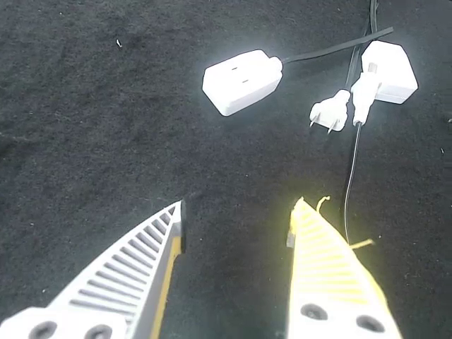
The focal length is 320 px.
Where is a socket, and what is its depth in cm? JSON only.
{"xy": [241, 80], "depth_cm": 20.9}
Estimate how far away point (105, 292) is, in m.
0.08
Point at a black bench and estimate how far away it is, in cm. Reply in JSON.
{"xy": [91, 127], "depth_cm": 19.7}
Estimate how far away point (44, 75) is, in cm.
20.8
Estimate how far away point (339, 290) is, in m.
0.08
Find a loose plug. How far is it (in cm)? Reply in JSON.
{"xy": [331, 113], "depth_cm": 22.5}
